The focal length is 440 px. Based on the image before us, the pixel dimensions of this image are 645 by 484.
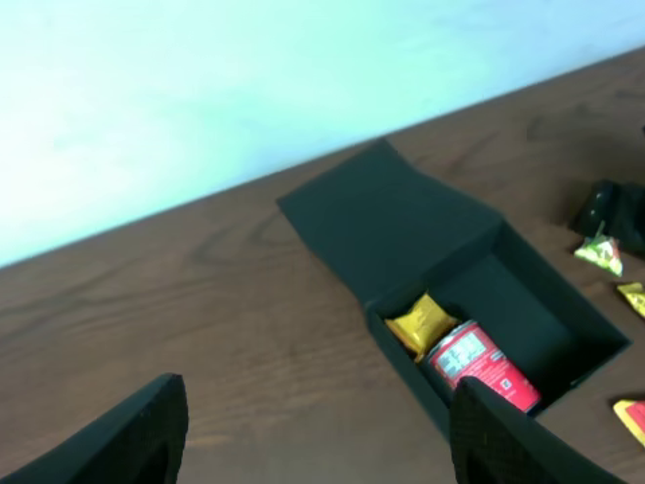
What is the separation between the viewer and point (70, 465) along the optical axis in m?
0.057

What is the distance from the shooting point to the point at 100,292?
624 millimetres

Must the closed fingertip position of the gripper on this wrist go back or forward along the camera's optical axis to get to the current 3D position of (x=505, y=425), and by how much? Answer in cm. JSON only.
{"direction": "back", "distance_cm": 2.5}

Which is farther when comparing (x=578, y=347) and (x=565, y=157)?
(x=565, y=157)

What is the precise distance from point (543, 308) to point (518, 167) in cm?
22.5

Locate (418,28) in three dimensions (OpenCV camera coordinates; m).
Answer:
(0.131, -0.291, 0.596)

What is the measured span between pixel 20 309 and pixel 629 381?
79.9 centimetres

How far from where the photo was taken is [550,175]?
635 millimetres

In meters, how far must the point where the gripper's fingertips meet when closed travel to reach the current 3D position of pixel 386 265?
0.433

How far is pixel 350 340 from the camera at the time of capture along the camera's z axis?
21.60 inches

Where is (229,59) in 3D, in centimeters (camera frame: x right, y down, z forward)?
(-11.8, -23.1, 55.0)

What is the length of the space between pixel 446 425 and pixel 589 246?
286 millimetres

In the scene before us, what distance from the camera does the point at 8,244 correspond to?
66.9 cm

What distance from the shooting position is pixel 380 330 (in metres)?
0.495

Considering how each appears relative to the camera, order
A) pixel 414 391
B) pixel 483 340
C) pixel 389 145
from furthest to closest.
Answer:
pixel 389 145
pixel 414 391
pixel 483 340

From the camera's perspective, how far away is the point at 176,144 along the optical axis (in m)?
0.623

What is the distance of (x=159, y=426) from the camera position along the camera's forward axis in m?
0.080

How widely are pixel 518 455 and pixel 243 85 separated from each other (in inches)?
23.14

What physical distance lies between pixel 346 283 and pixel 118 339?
321mm

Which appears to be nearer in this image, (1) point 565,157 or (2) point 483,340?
(2) point 483,340

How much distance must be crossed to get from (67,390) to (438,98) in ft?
2.249

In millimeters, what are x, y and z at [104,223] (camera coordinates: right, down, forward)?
(-353, -29, 698)

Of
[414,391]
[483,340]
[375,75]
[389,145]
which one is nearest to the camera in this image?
[483,340]

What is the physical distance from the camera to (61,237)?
690mm

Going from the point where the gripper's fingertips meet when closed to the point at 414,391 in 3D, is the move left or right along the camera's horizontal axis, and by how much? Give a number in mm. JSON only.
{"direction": "right", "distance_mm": 107}

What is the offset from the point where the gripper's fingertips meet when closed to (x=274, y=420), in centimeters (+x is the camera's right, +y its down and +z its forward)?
(-5.4, 17.6, 41.7)

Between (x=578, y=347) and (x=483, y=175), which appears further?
(x=483, y=175)
